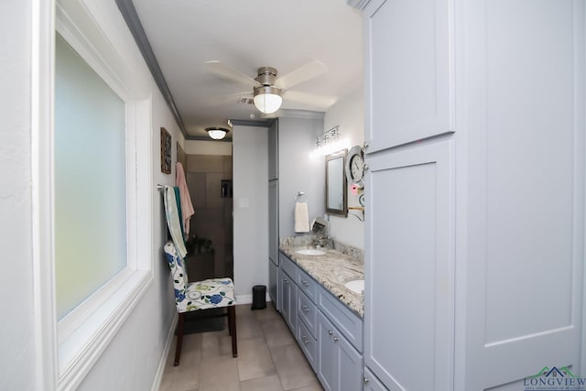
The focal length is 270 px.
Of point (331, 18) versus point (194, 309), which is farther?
point (194, 309)

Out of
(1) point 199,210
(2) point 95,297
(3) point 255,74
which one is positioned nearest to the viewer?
(2) point 95,297

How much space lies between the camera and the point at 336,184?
2.86 meters

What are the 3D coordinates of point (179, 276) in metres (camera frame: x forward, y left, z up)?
(2.23, 0.92, -0.66)

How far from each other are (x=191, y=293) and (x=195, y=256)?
160 centimetres

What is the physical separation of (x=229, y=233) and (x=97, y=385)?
3.57 metres

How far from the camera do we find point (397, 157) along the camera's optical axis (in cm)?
105

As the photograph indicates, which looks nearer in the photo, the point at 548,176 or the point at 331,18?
the point at 548,176

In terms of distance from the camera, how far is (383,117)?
1.14 metres

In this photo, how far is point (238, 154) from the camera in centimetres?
351

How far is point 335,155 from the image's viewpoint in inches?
112

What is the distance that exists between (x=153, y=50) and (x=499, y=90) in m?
1.88

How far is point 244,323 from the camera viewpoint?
9.79 feet

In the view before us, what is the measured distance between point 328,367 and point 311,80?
2.13 meters

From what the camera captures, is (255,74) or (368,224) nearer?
(368,224)

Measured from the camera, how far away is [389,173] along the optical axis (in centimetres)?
111

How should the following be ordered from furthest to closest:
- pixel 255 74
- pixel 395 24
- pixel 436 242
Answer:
pixel 255 74, pixel 395 24, pixel 436 242

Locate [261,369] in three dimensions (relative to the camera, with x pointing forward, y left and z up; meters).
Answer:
(2.19, 0.25, -1.39)

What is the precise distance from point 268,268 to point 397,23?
10.3ft

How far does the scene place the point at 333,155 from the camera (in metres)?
2.90

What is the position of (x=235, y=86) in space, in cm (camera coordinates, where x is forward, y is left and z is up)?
(236, 49, 93)

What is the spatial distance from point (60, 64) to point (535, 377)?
2.00 m

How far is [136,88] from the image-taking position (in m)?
1.60
